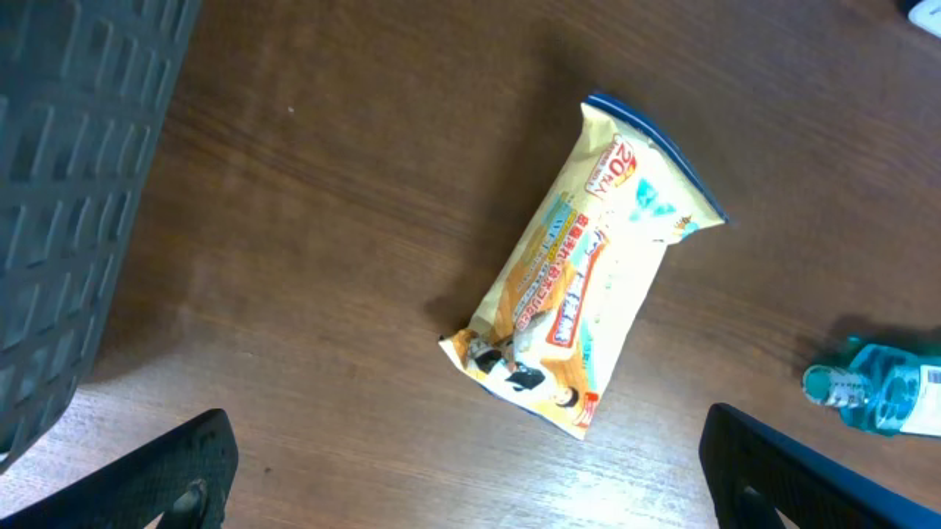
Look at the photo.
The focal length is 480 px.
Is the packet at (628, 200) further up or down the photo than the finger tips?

up

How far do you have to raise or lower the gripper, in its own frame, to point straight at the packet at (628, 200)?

down 2.6 centimetres

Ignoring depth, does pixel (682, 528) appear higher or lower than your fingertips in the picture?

lower

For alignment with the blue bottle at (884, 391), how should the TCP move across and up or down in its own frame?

right 32.1 centimetres and down 17.8 centimetres

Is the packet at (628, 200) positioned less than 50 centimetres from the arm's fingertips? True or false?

true

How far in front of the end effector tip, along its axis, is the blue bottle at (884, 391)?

21.7 centimetres

